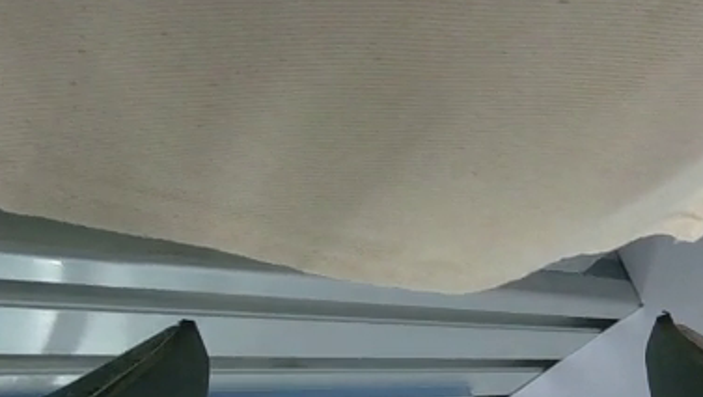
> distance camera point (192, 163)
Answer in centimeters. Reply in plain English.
Relative to the camera, point (192, 163) sits at a depth of 13.7 cm.
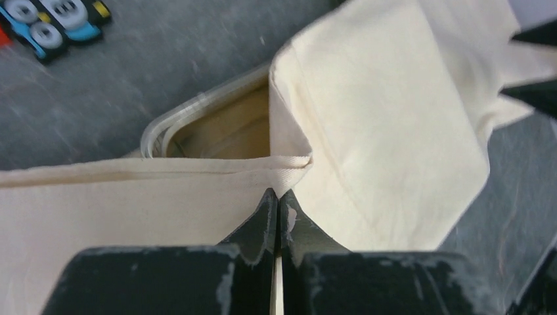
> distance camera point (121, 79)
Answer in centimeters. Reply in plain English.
Relative to the camera, point (121, 79) sits at a depth of 25.7 cm.
